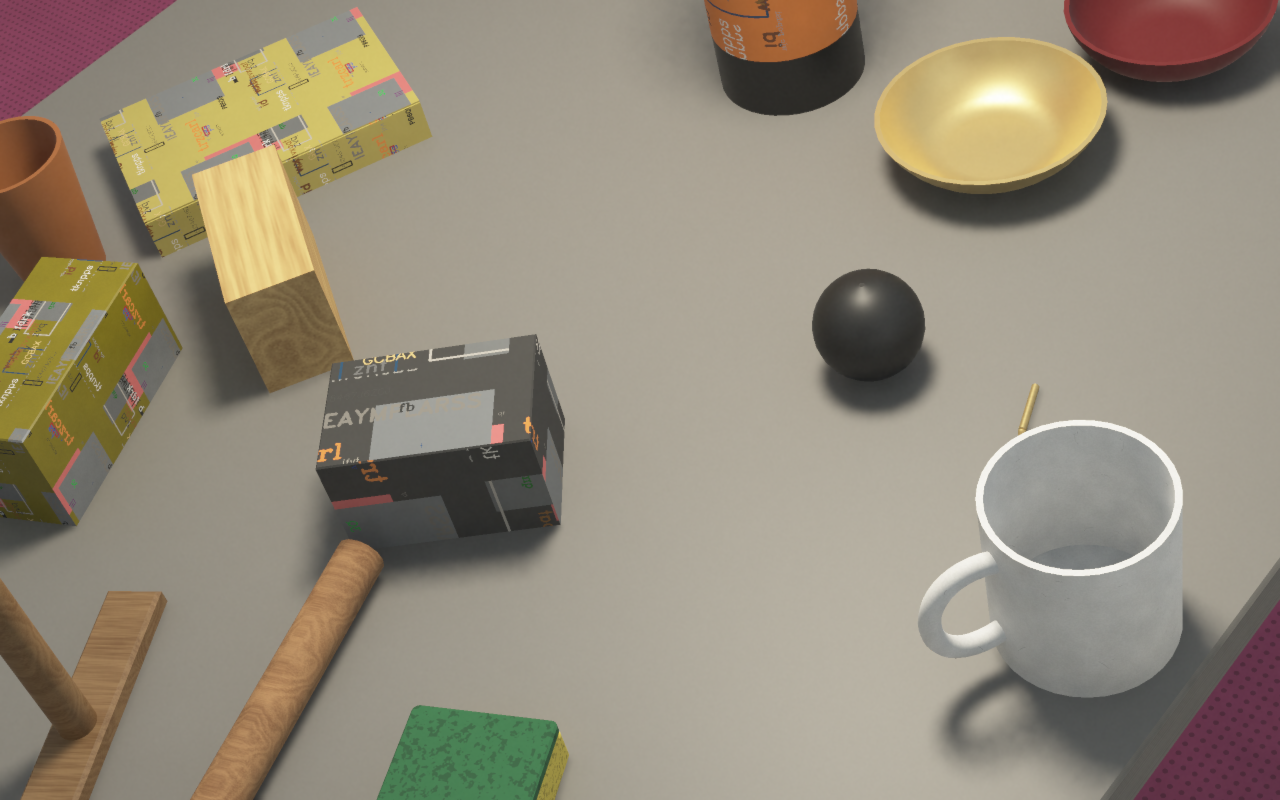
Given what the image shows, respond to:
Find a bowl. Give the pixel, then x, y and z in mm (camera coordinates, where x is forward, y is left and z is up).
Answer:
(990, 114), at (1107, -200, 163)

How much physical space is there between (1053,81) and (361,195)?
16.35 inches

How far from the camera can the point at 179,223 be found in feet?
3.831

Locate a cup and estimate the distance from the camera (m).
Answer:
[41,199], 1.114 m

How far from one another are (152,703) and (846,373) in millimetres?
377

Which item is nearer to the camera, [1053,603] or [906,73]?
[1053,603]

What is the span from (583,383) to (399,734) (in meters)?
0.226

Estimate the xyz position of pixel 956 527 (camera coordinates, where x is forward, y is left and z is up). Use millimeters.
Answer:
(916, -149, -60)

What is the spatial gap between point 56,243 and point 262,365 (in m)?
0.173

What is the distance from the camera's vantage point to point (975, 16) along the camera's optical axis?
1178 mm

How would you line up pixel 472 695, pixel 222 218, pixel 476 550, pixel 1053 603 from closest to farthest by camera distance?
pixel 1053 603 < pixel 472 695 < pixel 476 550 < pixel 222 218

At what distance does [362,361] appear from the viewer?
0.981m

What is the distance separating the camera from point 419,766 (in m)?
0.853

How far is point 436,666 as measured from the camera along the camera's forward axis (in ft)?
3.025

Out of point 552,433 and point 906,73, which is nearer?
point 552,433

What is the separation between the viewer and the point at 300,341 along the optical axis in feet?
3.472

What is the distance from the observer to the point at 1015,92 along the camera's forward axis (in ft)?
3.637

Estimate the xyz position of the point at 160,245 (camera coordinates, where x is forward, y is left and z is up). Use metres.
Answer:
(1.172, 0.289, 0.093)

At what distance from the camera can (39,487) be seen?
101.5cm
